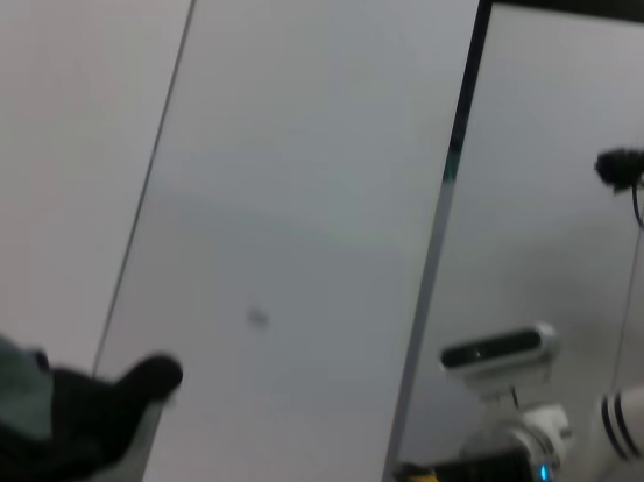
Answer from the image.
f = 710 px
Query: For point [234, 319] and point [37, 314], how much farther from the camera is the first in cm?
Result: 13.2 cm
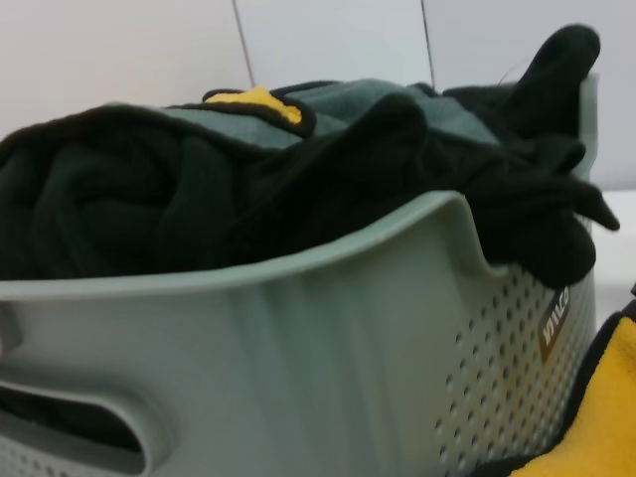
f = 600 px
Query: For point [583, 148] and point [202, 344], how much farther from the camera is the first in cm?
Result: 11.9 cm
